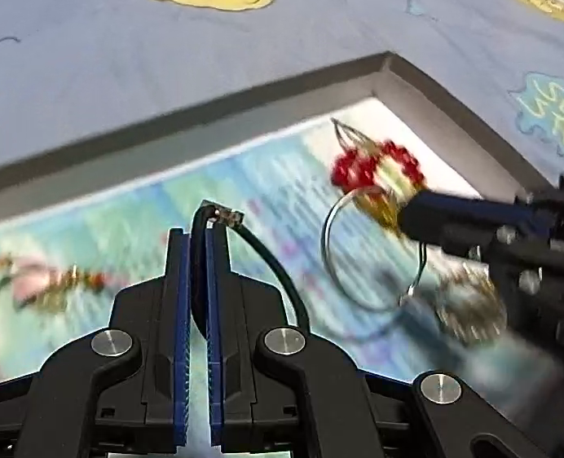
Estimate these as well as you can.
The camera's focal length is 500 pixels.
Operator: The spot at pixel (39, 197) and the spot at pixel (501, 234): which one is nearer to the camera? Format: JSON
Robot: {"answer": "spot at pixel (501, 234)"}
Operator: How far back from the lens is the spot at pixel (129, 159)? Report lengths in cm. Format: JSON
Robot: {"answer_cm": 21.7}
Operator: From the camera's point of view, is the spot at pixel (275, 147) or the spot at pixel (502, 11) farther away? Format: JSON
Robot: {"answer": "spot at pixel (502, 11)"}
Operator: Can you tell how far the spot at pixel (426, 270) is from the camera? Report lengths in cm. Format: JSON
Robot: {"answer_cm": 23.8}
